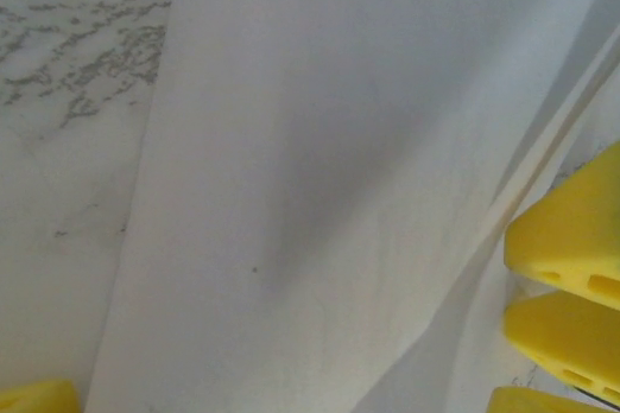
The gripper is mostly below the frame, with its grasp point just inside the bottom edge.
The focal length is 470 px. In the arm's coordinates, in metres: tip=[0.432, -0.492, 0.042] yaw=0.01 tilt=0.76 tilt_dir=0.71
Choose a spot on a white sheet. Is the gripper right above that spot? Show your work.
White sheet: at (302, 359)
Going straight down, the gripper lands at: (231, 380)
Error right in the picture ~ 0.021 m
Error up in the picture ~ 0.003 m
Picture right, in the arm's axes = (cos(yaw), sin(yaw)) = (cos(0.01), sin(0.01)) = (1.000, 0.010)
Picture up, in the arm's axes = (-sin(yaw), cos(yaw)) = (-0.010, 1.000)
Move = error right * picture right + error up * picture up = 0.021 * (1.000, 0.010) + 0.003 * (-0.010, 1.000) = (0.021, 0.003) m
Goal = tip + move = (0.432, -0.492) + (0.021, 0.003) = (0.453, -0.489) m
Distance to move = sqrt(0.021**2 + 0.003**2) = 0.021 m
Lined up (within 0.02 m)? 0.021 >= 0.02, so no
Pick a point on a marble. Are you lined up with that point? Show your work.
Marble: at (27, 77)
Going straight down, the gripper lands at: (231, 380)
Error right in the picture ~ -0.043 m
Error up in the picture ~ 0.064 m
Picture right, in the arm's axes = (cos(yaw), sin(yaw)) = (cos(0.01), sin(0.01)) = (1.000, 0.010)
Picture up, in the arm's axes = (-sin(yaw), cos(yaw)) = (-0.010, 1.000)
Move = error right * picture right + error up * picture up = -0.043 * (1.000, 0.010) + 0.064 * (-0.010, 1.000) = (-0.044, 0.064) m
Goal = tip + move = (0.432, -0.492) + (-0.044, 0.064) = (0.388, -0.428) m
Distance to move = sqrt((-0.044)**2 + 0.064**2) = 0.078 m
Lined up (within 0.02 m)? 0.078 >= 0.02, so no
